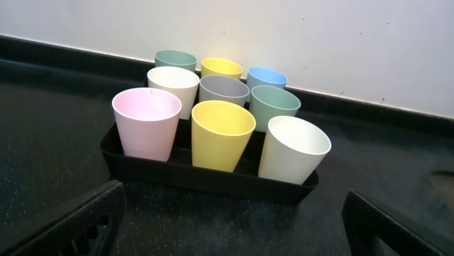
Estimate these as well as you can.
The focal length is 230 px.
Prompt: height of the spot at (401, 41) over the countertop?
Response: 190 mm

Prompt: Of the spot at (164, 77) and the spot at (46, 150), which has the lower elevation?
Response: The spot at (46, 150)

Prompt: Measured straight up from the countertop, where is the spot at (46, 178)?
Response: 0 mm

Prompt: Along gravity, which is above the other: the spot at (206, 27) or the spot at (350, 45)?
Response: The spot at (350, 45)

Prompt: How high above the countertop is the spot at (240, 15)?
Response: 171 mm

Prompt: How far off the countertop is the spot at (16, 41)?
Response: 45 mm

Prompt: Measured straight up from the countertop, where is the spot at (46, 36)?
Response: 61 mm

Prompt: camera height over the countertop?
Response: 224 mm

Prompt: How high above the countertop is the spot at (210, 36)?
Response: 121 mm

